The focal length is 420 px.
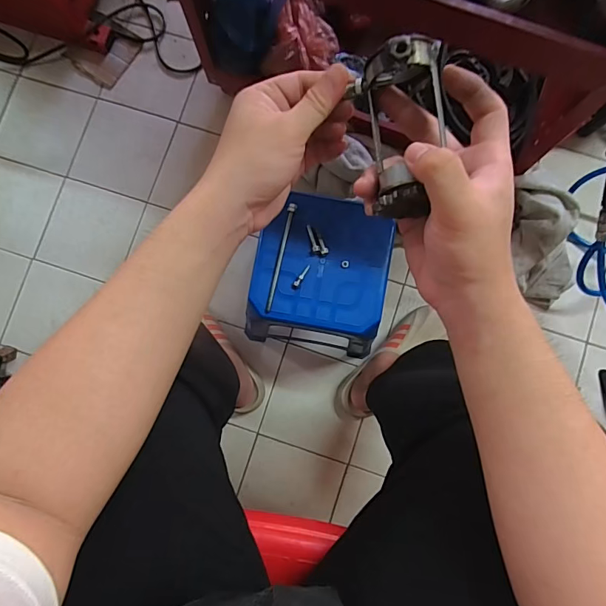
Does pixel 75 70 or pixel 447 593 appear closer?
pixel 447 593

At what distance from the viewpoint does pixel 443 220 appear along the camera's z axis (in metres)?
0.260

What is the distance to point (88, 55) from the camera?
1.016m

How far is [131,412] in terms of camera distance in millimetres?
277

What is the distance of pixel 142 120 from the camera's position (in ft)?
3.275

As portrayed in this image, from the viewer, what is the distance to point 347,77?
0.306 metres

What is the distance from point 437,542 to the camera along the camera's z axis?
0.348 meters

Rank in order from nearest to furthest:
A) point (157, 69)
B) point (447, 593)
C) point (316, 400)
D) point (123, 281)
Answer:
1. point (123, 281)
2. point (447, 593)
3. point (316, 400)
4. point (157, 69)

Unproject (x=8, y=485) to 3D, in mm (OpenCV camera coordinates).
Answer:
(-173, 107, 237)

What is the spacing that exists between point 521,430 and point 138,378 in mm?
255

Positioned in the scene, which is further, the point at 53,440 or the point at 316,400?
the point at 316,400

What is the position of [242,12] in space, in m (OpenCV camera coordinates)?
(-0.112, -0.526, 0.770)

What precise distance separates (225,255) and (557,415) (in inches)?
9.94

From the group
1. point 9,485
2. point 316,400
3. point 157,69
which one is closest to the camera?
point 9,485

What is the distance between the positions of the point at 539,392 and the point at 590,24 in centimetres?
58.4

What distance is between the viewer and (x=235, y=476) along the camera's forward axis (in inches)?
34.03

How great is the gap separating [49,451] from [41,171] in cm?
95.8

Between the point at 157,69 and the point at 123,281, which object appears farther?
the point at 157,69

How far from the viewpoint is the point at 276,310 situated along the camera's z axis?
26.04 inches

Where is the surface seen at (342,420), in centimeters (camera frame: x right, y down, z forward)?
(8.3, 25.1, 88.9)

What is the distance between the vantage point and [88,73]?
1.014 metres

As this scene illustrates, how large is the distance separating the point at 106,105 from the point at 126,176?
0.178 meters

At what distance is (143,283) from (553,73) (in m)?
0.933
